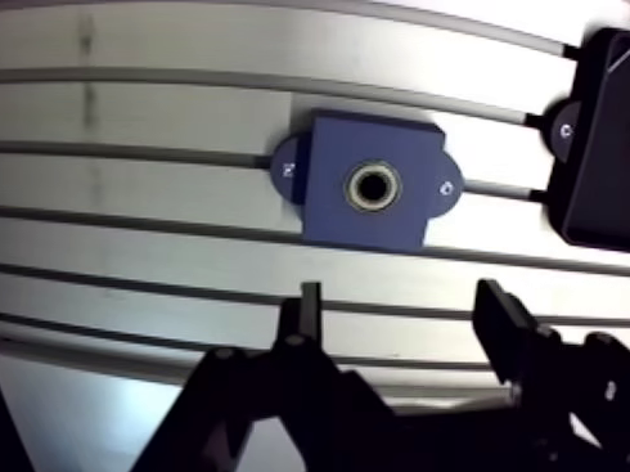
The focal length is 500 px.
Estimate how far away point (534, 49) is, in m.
0.26
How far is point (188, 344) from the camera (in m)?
0.37
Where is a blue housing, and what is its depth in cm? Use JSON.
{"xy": [337, 221], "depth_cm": 29.1}
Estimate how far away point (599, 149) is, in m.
0.29
